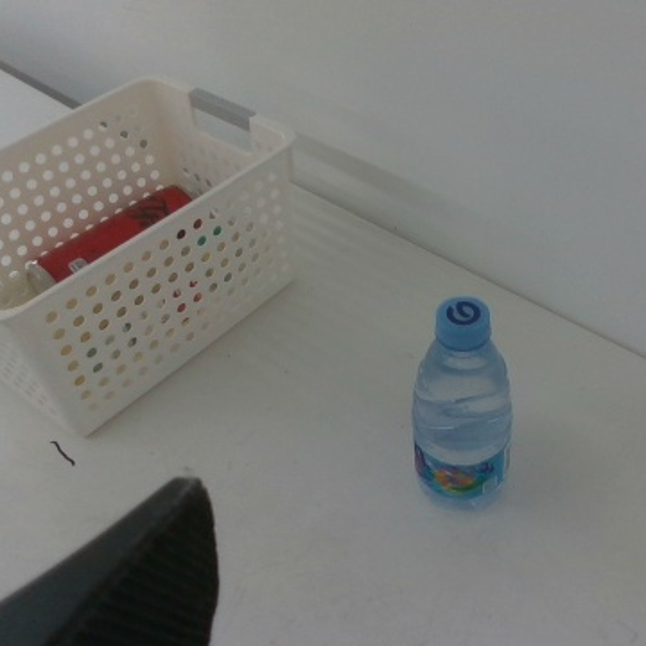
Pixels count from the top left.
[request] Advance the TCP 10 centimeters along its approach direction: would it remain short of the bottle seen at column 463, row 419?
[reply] Yes.
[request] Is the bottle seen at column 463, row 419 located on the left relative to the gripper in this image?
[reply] No.
